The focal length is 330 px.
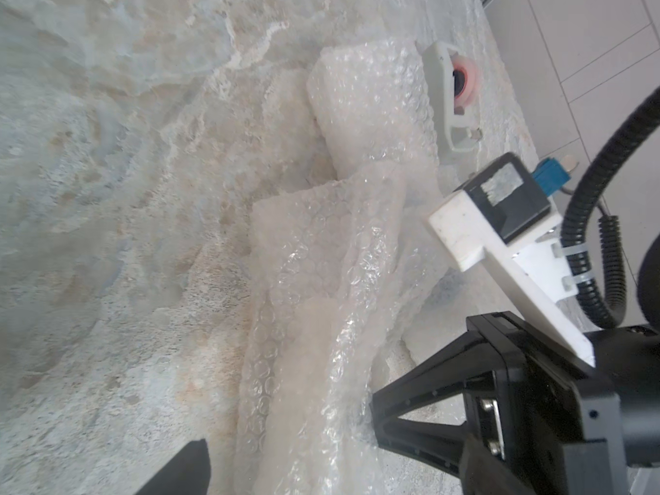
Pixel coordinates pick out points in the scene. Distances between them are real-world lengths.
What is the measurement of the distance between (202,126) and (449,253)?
7.35 inches

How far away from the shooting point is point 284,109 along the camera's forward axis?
275 mm

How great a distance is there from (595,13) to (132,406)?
78.2 cm

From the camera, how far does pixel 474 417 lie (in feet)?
0.507

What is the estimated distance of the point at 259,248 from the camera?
224 millimetres

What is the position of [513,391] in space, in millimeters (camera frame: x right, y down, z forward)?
(80, 59, 138)

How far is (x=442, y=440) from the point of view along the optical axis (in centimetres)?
15.6

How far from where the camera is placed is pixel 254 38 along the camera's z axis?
0.908 feet

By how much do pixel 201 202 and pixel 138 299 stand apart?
0.223ft

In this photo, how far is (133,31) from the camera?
22.5cm

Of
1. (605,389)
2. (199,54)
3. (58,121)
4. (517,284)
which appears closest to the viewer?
(605,389)

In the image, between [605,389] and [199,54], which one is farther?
[199,54]

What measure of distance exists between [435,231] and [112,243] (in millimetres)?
175

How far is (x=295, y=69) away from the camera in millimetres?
292

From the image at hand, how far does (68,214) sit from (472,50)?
1.782 feet

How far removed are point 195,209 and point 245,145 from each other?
0.062 meters

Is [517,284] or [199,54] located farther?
[199,54]

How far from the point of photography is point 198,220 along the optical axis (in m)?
0.216

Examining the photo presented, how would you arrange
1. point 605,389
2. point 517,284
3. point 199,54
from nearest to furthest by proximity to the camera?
point 605,389 < point 517,284 < point 199,54

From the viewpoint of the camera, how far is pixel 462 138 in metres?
0.349

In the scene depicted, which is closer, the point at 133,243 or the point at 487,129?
the point at 133,243

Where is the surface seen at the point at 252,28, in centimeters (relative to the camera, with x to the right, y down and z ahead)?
(-6.4, -16.9, 27.8)

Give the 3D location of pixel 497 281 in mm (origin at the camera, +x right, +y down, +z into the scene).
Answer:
(76, 15, 145)
